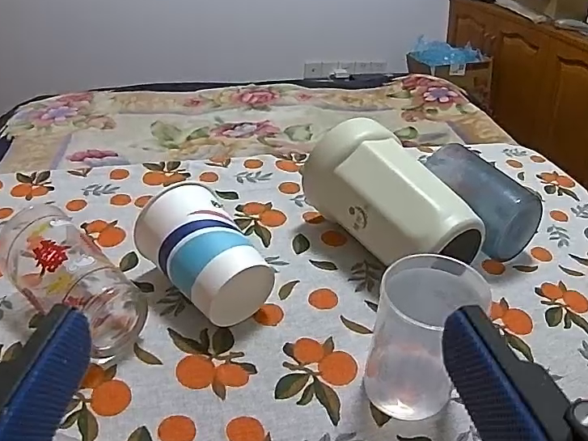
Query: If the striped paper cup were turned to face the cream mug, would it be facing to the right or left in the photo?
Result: right
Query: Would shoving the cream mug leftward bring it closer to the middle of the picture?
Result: yes
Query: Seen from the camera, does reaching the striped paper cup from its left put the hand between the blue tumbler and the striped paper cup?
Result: no
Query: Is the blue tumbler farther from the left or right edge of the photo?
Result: left
